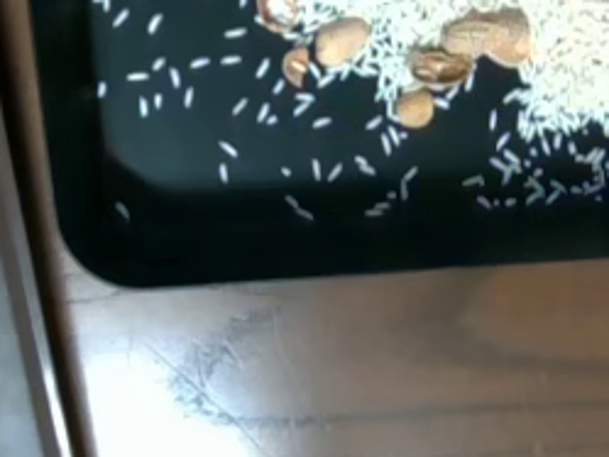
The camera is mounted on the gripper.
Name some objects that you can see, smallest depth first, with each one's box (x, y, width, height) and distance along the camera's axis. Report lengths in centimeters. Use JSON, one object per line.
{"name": "brown peanut", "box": [316, 17, 56, 51], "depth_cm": 26.5}
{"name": "brown peanut", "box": [411, 49, 61, 39], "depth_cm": 26.7}
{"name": "brown peanut", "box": [394, 88, 41, 42], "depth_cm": 27.1}

